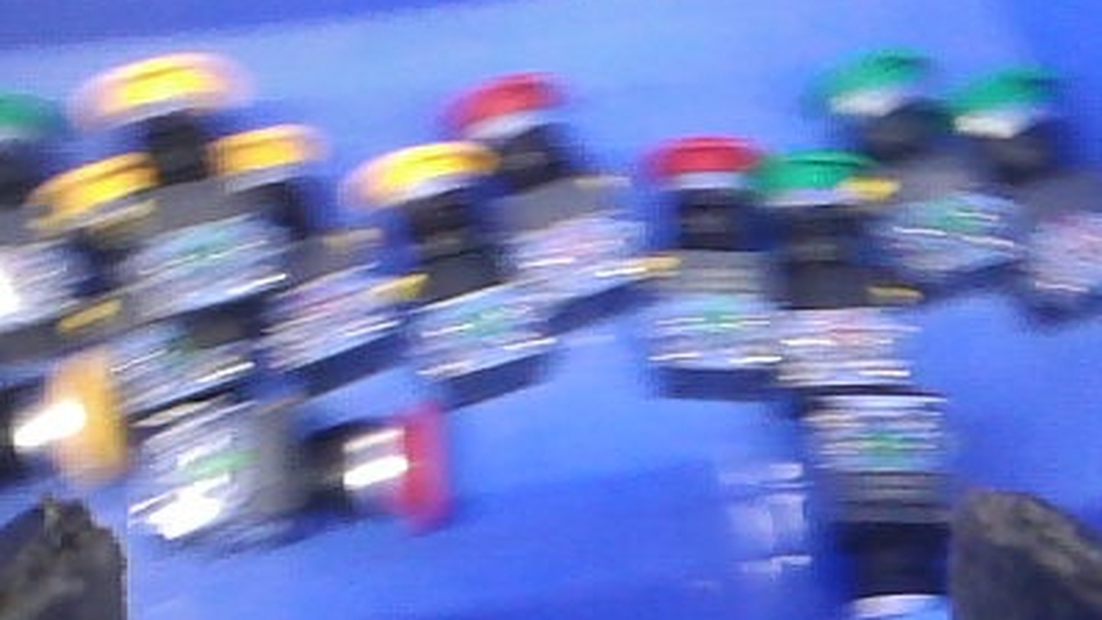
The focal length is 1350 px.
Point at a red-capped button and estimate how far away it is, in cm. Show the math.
Location: (510, 95)
Opposite edges: (446, 120), (556, 83)
Size in the image = √((556 - 446)² + (120 - 83)²) = 116 px
Physical size ≈ 3.7 cm
Depth = focal length × physical size / size in the image = 1350 × 3.7 / 116 = 43.1 cm
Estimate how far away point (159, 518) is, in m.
0.364
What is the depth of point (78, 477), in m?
0.378
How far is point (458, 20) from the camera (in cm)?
46.9
